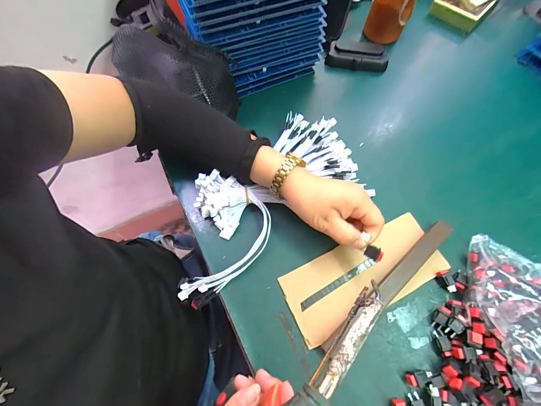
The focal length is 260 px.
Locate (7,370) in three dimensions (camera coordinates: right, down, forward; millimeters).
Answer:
(-149, 95, 149)

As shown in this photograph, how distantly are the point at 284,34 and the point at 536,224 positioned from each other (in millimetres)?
442

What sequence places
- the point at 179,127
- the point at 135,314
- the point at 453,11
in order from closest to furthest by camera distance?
1. the point at 135,314
2. the point at 179,127
3. the point at 453,11

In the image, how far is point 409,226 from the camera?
1.156 ft

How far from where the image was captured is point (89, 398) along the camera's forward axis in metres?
0.175

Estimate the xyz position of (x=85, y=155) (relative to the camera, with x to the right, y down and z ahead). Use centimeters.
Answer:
(-20.8, -5.3, 29.6)

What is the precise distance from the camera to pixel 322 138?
1.260ft

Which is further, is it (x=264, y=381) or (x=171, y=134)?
(x=171, y=134)

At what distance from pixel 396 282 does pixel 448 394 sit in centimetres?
11.2

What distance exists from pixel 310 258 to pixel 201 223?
0.150 meters

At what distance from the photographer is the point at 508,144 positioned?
40.3 centimetres

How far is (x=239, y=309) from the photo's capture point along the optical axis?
0.307m

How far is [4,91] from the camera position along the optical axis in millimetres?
202

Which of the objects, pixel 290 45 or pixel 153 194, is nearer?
pixel 290 45

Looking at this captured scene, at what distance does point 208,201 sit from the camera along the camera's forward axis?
1.084ft

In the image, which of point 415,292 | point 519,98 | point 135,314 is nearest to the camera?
point 135,314

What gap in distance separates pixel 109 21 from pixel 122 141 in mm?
369

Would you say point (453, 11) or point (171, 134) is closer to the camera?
point (171, 134)

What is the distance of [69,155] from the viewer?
0.277 metres

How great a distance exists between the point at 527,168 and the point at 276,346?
0.440 metres

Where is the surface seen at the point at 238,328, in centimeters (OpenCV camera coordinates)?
(-3.7, 14.2, 29.7)

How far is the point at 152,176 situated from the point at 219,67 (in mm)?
631

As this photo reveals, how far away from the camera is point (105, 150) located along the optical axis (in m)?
0.306
